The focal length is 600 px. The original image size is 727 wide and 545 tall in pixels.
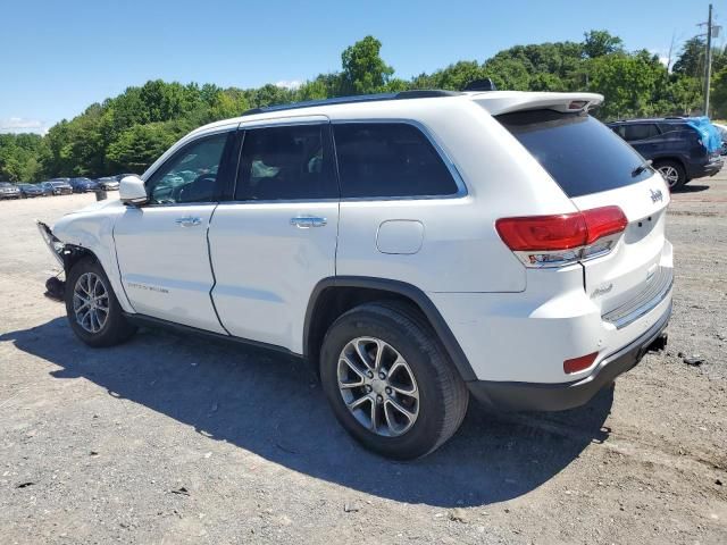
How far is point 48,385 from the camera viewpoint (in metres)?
4.56

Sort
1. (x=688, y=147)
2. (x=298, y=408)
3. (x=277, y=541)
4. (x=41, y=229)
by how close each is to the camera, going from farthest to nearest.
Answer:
(x=688, y=147), (x=41, y=229), (x=298, y=408), (x=277, y=541)

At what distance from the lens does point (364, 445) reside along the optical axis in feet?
10.9

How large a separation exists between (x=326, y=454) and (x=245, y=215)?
4.99 ft

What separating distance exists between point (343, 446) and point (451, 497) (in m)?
0.77

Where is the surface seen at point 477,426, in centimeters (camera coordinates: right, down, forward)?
(68, 91, 355)

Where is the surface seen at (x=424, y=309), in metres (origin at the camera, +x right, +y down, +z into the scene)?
(0.29, 0.18, 2.89)

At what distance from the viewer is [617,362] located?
2818mm

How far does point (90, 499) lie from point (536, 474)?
7.50 feet

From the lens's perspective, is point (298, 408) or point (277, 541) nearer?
point (277, 541)

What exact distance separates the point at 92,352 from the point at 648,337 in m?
4.40

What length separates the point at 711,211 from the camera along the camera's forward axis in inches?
410

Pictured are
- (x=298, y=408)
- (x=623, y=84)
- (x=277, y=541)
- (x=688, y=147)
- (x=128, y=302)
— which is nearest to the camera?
(x=277, y=541)

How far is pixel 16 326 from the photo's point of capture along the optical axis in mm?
6230

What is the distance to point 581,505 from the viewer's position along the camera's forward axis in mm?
2770

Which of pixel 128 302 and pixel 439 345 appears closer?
pixel 439 345

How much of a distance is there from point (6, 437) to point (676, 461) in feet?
12.8

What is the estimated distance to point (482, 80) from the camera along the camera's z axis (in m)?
3.68

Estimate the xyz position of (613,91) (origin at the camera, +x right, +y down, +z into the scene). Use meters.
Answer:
(21.85, -15.81, 52.19)

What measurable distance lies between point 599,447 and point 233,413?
2244mm

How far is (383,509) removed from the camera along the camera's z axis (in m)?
2.85

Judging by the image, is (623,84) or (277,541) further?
(623,84)

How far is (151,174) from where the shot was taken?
455 centimetres
